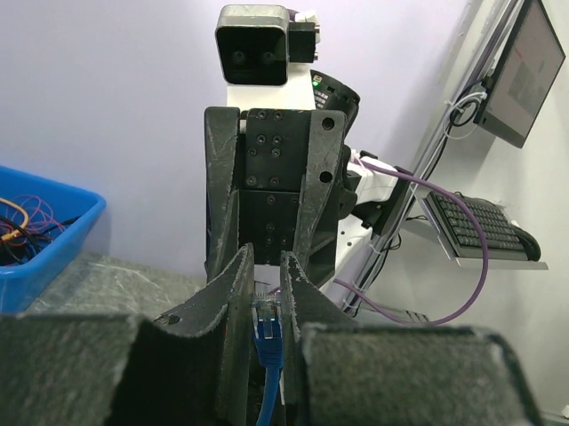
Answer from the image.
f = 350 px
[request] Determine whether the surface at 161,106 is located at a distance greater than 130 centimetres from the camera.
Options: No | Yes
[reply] No
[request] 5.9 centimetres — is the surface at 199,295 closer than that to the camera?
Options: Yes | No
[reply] No
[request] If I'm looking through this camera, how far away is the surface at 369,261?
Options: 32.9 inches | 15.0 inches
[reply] 32.9 inches
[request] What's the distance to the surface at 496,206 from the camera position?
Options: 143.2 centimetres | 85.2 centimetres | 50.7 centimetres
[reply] 85.2 centimetres
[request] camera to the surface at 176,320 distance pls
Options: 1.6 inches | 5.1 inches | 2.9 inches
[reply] 2.9 inches
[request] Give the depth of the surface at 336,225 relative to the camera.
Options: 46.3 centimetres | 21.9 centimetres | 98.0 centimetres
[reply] 21.9 centimetres
